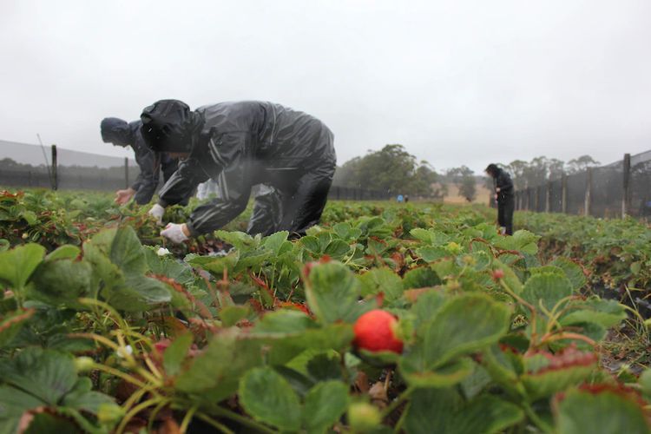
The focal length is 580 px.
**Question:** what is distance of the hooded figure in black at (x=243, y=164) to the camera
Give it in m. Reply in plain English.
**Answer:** The photo places the hooded figure in black at (x=243, y=164) at a depth of 2.6 m.

